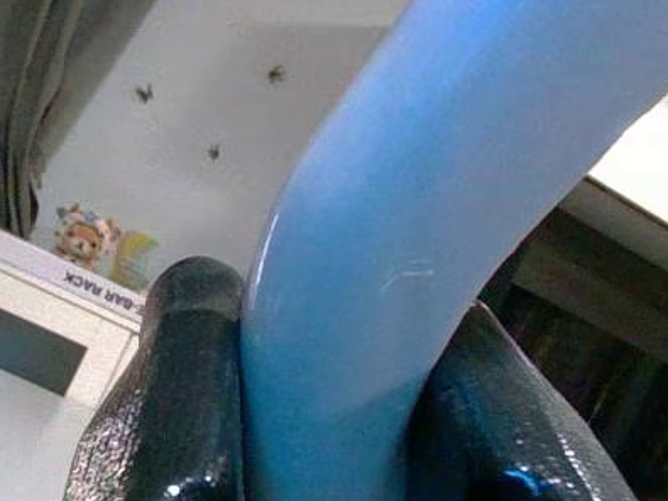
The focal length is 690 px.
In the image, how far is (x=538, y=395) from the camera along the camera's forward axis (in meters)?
0.064

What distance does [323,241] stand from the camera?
6.3 centimetres

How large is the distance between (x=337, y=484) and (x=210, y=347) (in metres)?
0.020

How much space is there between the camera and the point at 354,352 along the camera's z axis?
66mm

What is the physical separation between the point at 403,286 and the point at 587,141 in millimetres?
21

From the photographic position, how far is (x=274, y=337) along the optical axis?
0.067 meters

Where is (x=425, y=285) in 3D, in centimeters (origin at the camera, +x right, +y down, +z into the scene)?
(0.8, 0.3, 6.5)

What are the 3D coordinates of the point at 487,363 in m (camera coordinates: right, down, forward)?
(0.014, 0.011, 0.068)

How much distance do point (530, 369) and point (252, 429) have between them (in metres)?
0.029

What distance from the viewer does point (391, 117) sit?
2.43 inches

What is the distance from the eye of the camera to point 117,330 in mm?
1063

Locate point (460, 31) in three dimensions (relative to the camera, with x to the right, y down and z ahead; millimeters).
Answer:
(11, -19, 60)

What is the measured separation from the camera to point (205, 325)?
0.229 ft

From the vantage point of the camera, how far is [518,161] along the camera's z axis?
0.207 feet

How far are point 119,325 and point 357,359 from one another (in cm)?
106.3

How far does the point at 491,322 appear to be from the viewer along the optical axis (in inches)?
3.01

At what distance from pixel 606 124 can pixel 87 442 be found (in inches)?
2.16

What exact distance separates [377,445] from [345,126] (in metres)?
0.032
